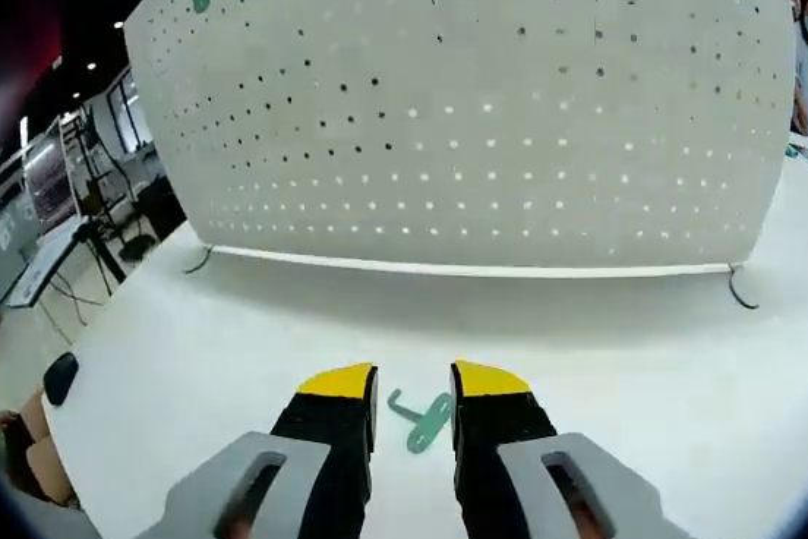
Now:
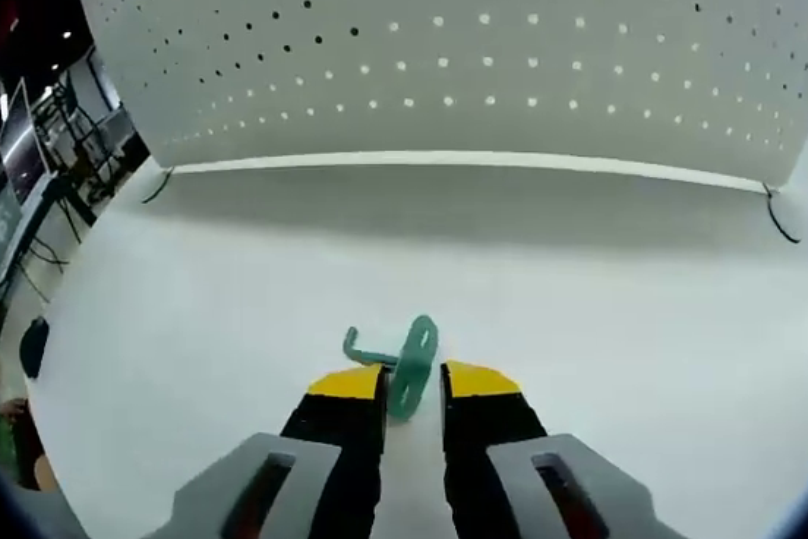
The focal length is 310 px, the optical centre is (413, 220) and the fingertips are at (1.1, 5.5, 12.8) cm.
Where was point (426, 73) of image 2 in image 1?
[443, 184]
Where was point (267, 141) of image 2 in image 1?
[302, 227]
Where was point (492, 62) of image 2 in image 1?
[496, 177]
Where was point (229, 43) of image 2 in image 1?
[277, 138]
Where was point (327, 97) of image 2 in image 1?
[359, 197]
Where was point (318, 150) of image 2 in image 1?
[346, 252]
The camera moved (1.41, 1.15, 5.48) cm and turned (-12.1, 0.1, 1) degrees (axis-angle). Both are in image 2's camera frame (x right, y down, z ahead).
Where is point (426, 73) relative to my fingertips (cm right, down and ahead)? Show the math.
Same point in image 1: (443, 184)
Lens distortion: too large to triangulate
Depth ≈ 17.2 cm
Right of the camera ≈ 0.8 cm
Down from the camera ≈ -8.8 cm
Offset = (right, down, depth) - fingertips = (0.8, -8.8, 17.2) - (1.1, 5.5, 12.8) = (-0.3, -14.3, 4.4) cm
Between the fingers? no
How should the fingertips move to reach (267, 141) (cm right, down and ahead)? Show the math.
Same point in image 1: (302, 227)
Lens distortion: too large to triangulate
Depth ≈ 24.5 cm
Right of the camera ≈ -12.9 cm
Down from the camera ≈ -6.9 cm
Offset = (right, down, depth) - fingertips = (-12.9, -6.9, 24.5) - (1.1, 5.5, 12.8) = (-14.0, -12.4, 11.7) cm
Between the fingers? no
